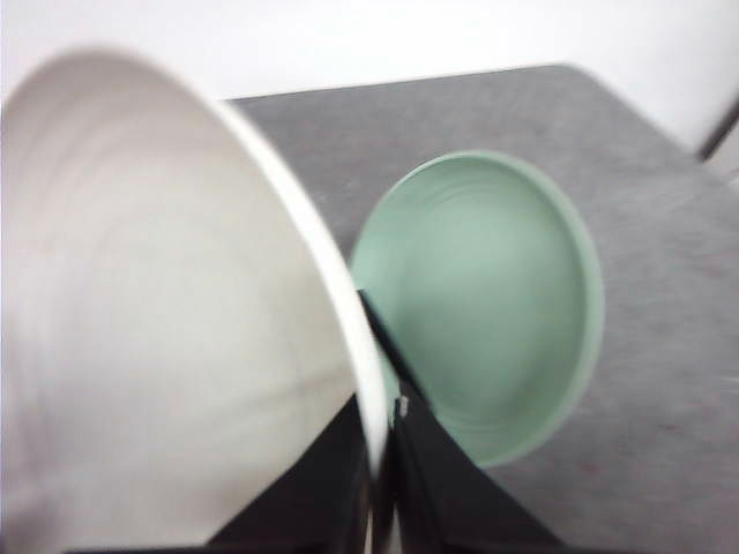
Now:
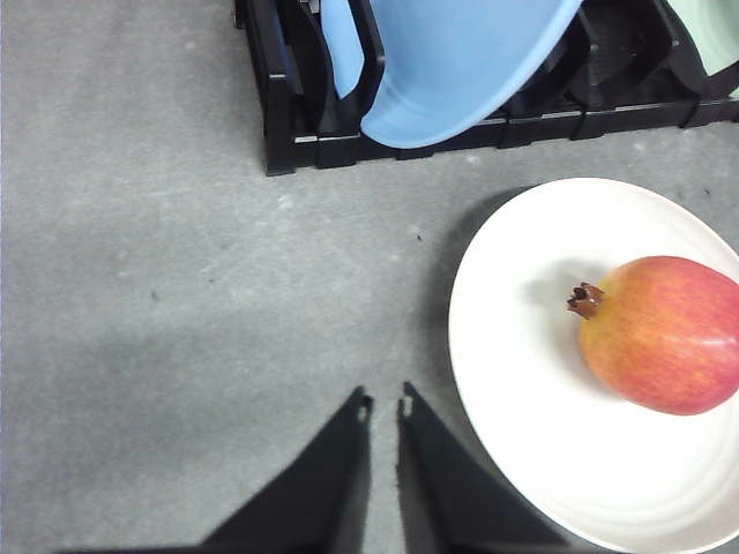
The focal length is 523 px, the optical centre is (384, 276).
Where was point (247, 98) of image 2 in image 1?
out of view
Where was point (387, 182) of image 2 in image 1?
out of view
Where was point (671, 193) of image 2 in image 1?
out of view
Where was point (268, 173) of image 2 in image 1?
out of view
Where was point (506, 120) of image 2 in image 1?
out of view
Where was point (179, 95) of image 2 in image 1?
out of view
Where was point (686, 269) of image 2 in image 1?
out of view
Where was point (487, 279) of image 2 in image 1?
out of view
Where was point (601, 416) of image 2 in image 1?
out of view
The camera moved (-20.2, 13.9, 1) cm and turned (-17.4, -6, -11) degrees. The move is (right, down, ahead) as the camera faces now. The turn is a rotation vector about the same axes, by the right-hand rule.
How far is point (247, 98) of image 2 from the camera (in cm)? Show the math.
Same point in image 1: out of view, so can't triangulate
Depth by eye: about 32.3 cm
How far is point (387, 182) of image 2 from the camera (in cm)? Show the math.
Same point in image 1: out of view, so can't triangulate
Depth by eye: about 32.3 cm
